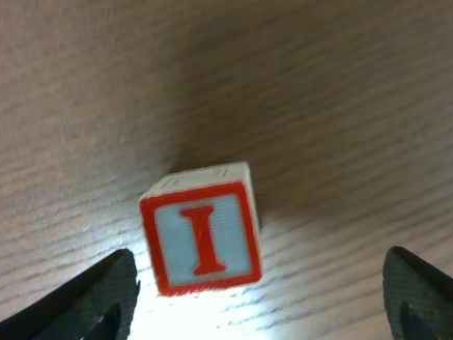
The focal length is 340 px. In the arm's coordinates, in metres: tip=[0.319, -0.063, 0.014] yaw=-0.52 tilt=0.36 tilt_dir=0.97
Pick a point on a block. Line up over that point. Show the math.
Block: at (197, 205)
Going straight down, the gripper lands at: (254, 275)
Gap right in the image: about -0.016 m
Gap up in the image: about 0.021 m
Image right, in the arm's axes = (cos(yaw), sin(yaw)) = (cos(-0.52), sin(-0.52)) = (0.868, -0.497)
Image up, in the arm's axes = (-sin(yaw), cos(yaw)) = (0.497, 0.868)
Move = gap right * image right + gap up * image up = -0.016 * (0.868, -0.497) + 0.021 * (0.497, 0.868) = (-0.003, 0.026) m
New position = tip + move = (0.319, -0.063) + (-0.003, 0.026) = (0.316, -0.037) m
Distance to move = sqrt((-0.003)^2 + 0.026^2) = 0.026 m
Lined up to begin with (within 0.02 m)? 0.026 >= 0.02, so no
